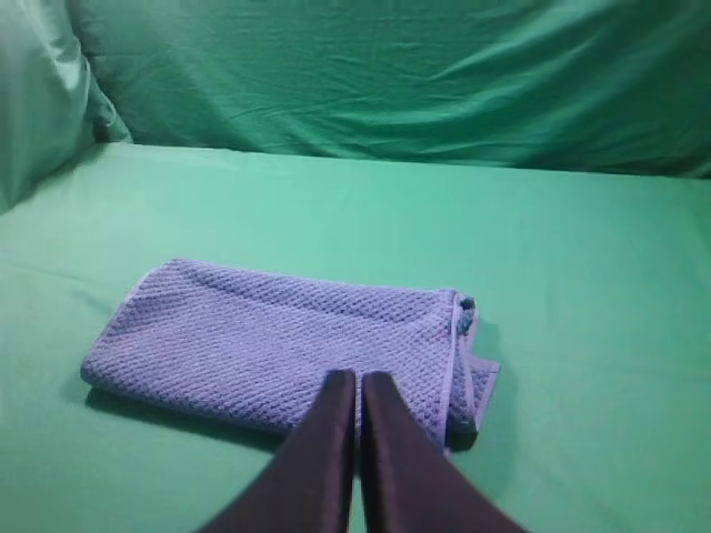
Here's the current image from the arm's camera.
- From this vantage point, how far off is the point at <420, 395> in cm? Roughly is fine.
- The point at <420, 395> sits about 49 centimetres away.
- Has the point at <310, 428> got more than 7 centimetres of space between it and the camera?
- yes
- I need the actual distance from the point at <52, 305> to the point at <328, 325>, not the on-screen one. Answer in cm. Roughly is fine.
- I get 40 centimetres.
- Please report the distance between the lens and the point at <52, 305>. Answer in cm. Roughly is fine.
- It's 75 centimetres away.
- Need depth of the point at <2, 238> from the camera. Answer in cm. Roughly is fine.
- It's 91 centimetres away.
